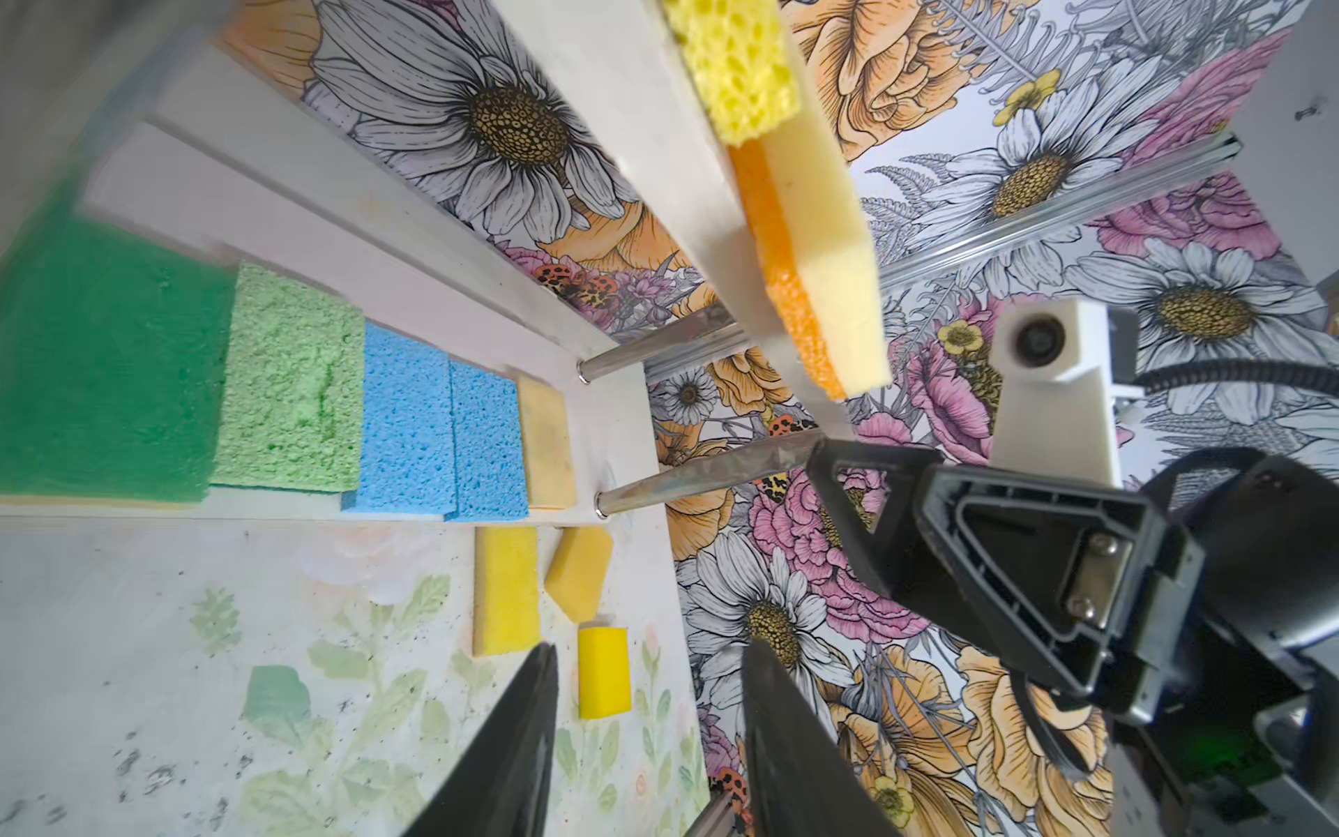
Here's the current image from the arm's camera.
est. length of the blue sponge at (485, 408): 12.0 cm
camera depth of the small-looking yellow sponge at (574, 582): 53.7 cm
real distance the golden yellow sponge at (732, 36) to the blue sponge at (485, 408): 36.2 cm
